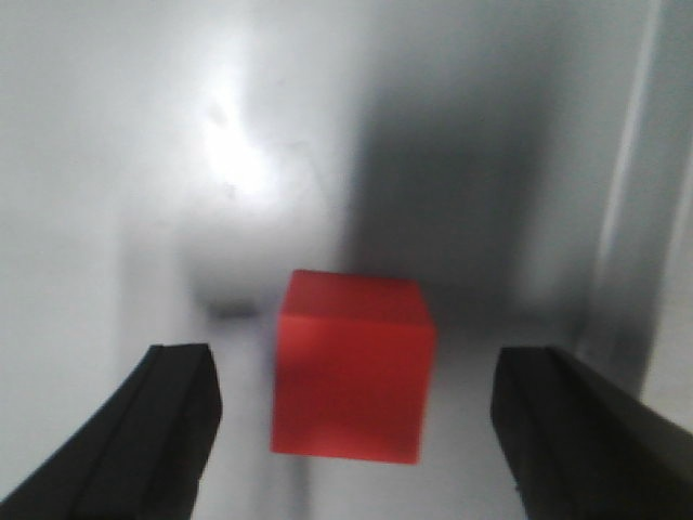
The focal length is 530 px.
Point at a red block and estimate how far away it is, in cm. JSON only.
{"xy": [357, 335], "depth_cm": 12.0}
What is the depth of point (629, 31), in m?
0.135
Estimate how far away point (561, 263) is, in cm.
15.0
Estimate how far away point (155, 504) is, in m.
0.090
